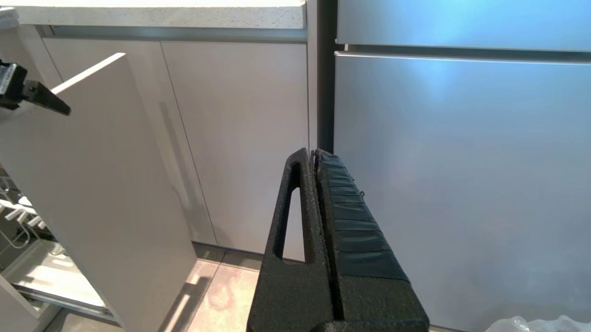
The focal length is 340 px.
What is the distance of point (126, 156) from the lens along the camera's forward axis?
636 millimetres

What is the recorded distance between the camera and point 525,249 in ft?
2.207

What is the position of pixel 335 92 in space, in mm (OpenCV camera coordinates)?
(68, -127, 586)

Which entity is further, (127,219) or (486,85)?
(127,219)

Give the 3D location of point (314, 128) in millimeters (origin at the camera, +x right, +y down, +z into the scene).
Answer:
(38, -80, 723)

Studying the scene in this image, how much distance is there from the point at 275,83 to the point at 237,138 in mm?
177

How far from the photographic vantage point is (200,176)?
2.950 feet

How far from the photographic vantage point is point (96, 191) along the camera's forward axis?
572 mm

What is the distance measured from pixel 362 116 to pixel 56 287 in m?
0.921

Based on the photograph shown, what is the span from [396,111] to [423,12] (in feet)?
0.516

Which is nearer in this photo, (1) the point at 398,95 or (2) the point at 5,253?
(1) the point at 398,95

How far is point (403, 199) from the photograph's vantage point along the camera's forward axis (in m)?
0.676

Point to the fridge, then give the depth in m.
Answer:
(472, 167), 0.600 m

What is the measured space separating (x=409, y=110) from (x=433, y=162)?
0.115 metres

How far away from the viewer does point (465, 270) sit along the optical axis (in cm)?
75.0

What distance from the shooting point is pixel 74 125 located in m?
0.517

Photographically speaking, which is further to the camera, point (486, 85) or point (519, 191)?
point (519, 191)

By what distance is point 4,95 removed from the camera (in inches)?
13.98
